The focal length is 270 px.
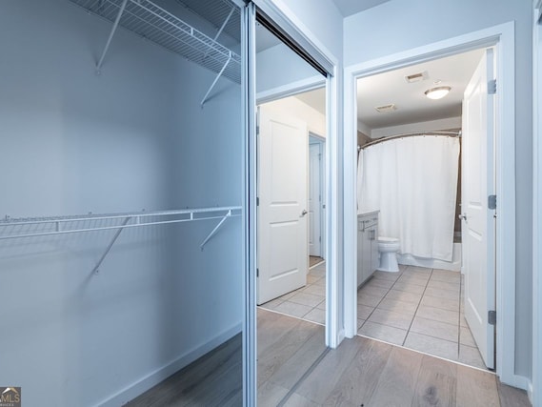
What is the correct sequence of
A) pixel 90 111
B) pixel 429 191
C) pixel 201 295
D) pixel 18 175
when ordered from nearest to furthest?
pixel 18 175 → pixel 90 111 → pixel 201 295 → pixel 429 191

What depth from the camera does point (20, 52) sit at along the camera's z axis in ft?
3.45

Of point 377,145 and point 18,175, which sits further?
point 377,145

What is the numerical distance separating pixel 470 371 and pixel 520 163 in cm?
129

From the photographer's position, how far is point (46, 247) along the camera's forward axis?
1.12 meters

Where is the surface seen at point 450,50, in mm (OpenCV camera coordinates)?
(1145, -976, 1740)

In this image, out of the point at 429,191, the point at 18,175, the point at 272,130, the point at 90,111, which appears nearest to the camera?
the point at 18,175

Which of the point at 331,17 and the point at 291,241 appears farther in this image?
the point at 291,241

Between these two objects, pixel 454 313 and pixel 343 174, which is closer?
pixel 343 174

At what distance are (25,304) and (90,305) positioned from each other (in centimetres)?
25

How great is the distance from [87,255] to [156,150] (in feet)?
2.18

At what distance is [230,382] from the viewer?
60.1 inches

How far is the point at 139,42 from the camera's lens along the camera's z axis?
146cm

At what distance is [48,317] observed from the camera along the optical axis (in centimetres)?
113

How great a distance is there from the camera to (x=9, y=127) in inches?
40.2

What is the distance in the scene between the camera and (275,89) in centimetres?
216

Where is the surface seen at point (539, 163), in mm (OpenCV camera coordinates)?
(1283, -191, 1307)

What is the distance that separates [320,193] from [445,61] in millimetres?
2029

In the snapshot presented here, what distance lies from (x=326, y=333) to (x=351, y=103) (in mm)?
1741

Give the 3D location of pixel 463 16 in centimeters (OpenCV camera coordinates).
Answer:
(119, -116, 168)

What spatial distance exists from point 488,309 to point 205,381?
1788 millimetres

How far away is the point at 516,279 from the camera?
5.02 feet

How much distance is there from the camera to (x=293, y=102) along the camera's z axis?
2.78m
